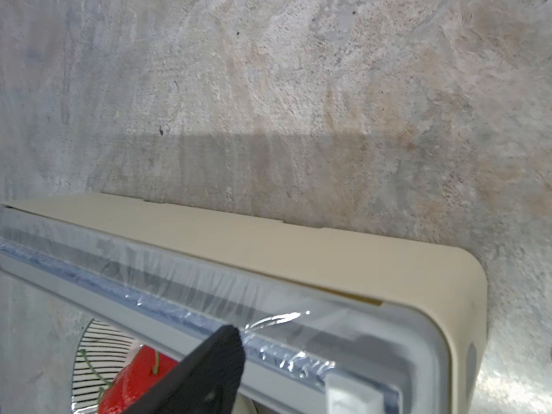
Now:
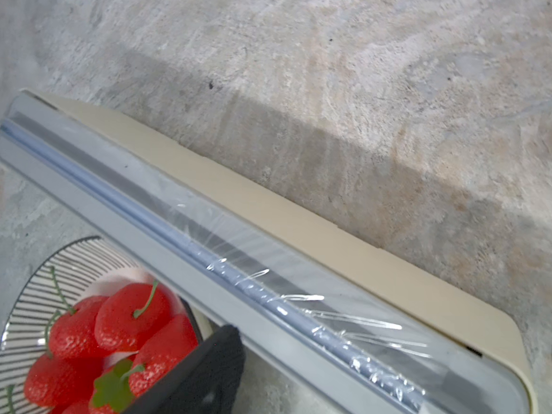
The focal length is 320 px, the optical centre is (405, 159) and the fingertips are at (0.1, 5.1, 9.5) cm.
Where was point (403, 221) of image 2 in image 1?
[360, 186]
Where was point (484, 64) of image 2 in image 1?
out of view
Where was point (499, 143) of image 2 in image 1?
[427, 57]
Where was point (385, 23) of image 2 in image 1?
out of view
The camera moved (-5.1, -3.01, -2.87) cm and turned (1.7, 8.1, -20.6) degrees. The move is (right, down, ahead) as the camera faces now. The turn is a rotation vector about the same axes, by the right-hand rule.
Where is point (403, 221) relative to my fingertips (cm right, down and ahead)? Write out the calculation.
Same point in image 1: (360, 186)
Lens distortion: small
Corrected for the turn = (360, 186) rotated by (-1.7, -8.1, 20.6) degrees = (305, 170)
Shift in x = 305 - 403 = -98 px
Pixels from centre = 305 - 405 = -100 px
Depth = (focal length * move right - pixels from centre * move ahead) / shift = (320 * (-5.1) - (-100) * (-2.87)) / (-98) = (-1632 - 287) / (-98) = -1919 / (-98) = 19.6 cm
Right of the camera ≈ -0.1 cm
Down from the camera ≈ 3.5 cm
Offset = (right, down, depth) - fingertips = (-0.1, 3.5, 19.6) - (0.1, 5.1, 9.5) = (-0.2, -1.6, 10.1) cm
Would closing now pinch that exact spot? no
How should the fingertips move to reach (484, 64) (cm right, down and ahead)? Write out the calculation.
Same point in image 1: out of view, so can't triangulate
Estimated depth ≈ 19.1 cm
Right of the camera ≈ 4.7 cm
Down from the camera ≈ -5.3 cm
Offset = (right, down, depth) - fingertips = (4.7, -5.3, 19.1) - (0.1, 5.1, 9.5) = (4.6, -10.4, 9.6) cm
Would closing now pinch that exact spot? no
